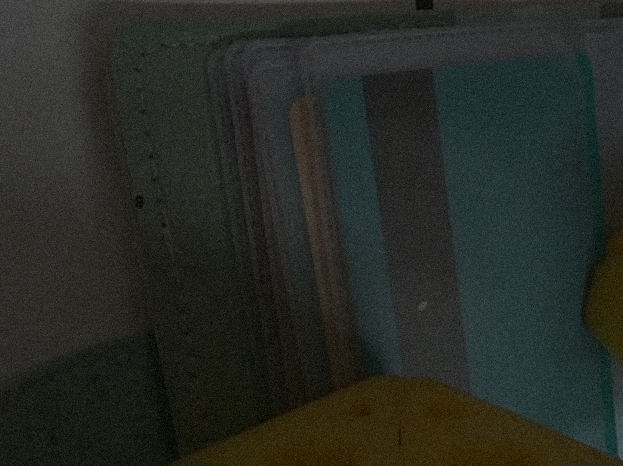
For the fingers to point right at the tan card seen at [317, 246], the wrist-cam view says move up.
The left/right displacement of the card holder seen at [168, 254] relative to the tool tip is 3 cm left.
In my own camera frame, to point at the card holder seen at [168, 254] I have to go up.
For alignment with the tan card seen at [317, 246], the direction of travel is left.
